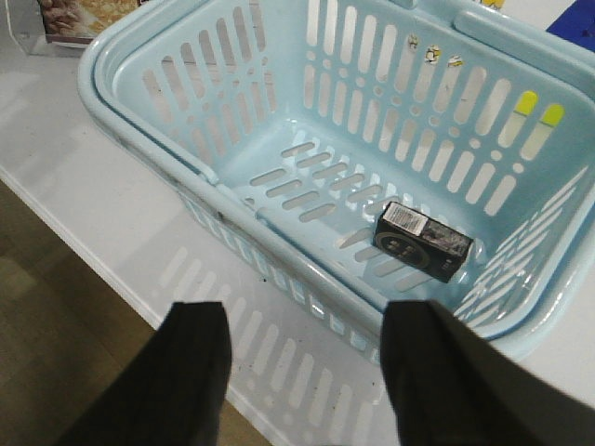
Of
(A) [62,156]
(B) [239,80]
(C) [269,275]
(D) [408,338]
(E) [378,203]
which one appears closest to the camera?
(D) [408,338]

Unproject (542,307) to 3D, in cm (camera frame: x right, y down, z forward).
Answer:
(11.0, 4.2, 20.4)

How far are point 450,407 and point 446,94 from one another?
32.2 cm

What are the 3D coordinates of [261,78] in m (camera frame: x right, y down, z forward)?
(-0.031, -0.128, 0.439)

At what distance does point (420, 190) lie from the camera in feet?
1.462

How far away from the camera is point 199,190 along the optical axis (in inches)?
9.57

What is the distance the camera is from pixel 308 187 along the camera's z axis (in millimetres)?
457

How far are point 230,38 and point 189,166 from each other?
171mm

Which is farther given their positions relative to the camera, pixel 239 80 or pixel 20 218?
pixel 20 218

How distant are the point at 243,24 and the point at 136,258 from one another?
0.232m

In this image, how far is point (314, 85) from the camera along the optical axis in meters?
0.456

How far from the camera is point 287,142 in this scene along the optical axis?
1.597 ft

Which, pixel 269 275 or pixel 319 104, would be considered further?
pixel 319 104

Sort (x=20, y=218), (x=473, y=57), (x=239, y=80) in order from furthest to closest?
1. (x=20, y=218)
2. (x=239, y=80)
3. (x=473, y=57)

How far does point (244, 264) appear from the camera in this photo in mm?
422

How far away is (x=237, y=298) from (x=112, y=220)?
0.151 metres

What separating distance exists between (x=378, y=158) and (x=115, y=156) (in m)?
0.277

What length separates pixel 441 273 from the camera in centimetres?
38.7

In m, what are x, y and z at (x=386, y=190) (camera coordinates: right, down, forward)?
(0.091, -0.021, 0.452)

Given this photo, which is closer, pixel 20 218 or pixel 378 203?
pixel 378 203

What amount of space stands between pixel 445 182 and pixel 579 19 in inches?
8.59

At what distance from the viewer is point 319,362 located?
14.77 inches

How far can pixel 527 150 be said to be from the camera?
13.62 inches
